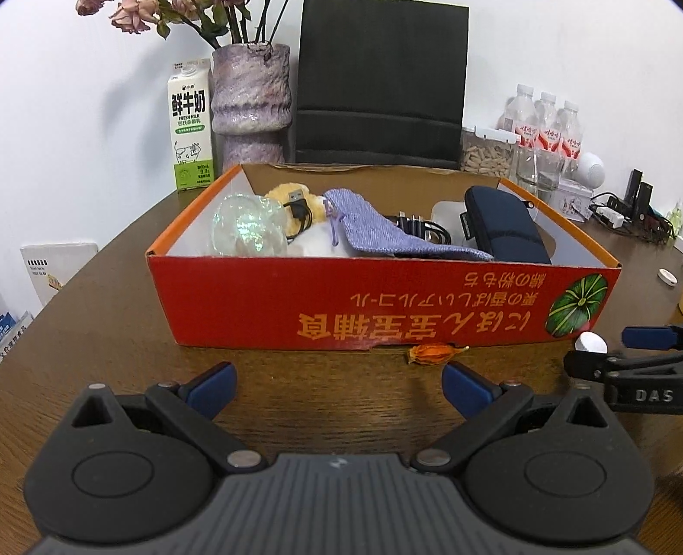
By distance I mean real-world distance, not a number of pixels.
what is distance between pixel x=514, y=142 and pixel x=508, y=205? 28.2 cm
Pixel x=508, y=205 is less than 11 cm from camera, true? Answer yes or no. no
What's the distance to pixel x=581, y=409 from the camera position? 7.2 cm
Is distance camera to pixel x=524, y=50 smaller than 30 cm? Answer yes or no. no
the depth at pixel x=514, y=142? 45.2 cm
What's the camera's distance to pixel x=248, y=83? 41.0 cm
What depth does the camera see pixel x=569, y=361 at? 17.8 cm
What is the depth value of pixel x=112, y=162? 58.5 cm
